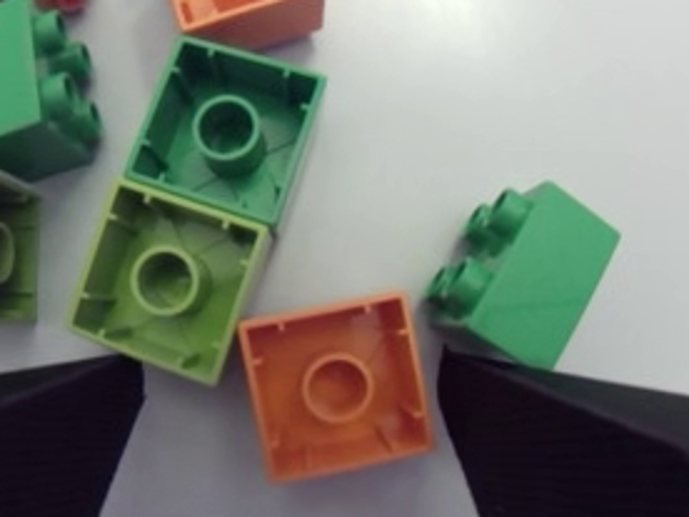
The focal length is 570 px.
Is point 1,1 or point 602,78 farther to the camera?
point 602,78

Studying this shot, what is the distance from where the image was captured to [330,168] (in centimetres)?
12.8

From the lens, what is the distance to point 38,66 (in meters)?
0.10

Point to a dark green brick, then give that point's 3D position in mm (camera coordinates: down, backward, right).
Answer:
(525, 273), at (3, -98, 32)

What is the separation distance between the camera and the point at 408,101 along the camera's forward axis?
0.429ft

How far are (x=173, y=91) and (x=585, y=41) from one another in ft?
0.35

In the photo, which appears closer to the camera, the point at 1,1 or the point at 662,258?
the point at 1,1

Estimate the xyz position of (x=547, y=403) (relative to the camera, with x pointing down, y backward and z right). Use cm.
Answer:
(2.0, -7.1, 2.8)

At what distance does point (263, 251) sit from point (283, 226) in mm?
19

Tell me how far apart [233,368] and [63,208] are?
0.06 meters

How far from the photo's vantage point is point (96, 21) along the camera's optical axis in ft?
0.41

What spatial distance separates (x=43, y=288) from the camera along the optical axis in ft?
0.39

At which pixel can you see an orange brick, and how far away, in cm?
(338, 385), 10.7 cm

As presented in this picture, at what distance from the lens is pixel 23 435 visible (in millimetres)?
61

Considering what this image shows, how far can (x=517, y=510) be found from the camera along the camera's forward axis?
79 mm

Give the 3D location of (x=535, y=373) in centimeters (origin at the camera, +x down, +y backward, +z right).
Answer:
(1.8, -8.5, 3.0)

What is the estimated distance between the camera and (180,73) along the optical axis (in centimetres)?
10.8

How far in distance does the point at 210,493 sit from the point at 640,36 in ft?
0.54

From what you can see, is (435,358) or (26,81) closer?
(26,81)
